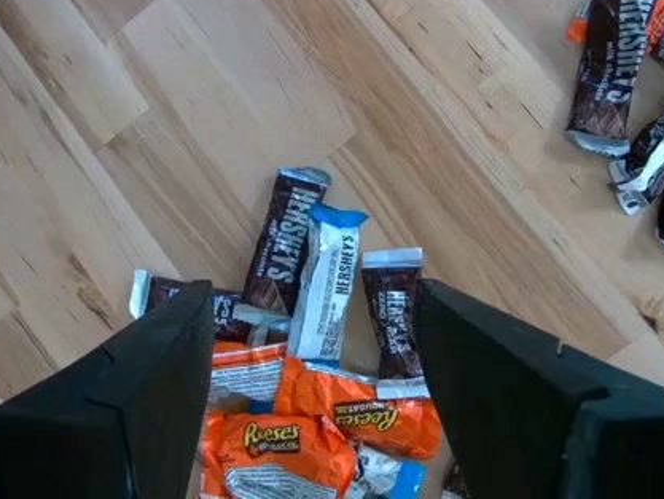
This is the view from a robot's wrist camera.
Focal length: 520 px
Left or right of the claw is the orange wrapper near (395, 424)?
Right.
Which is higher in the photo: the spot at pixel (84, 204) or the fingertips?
The spot at pixel (84, 204).
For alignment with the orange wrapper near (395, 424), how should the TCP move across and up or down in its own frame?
Right 5.1 centimetres / down 13.3 centimetres.
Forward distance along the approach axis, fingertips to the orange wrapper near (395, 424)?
10.9 centimetres.
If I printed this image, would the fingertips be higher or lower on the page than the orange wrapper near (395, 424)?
Higher.
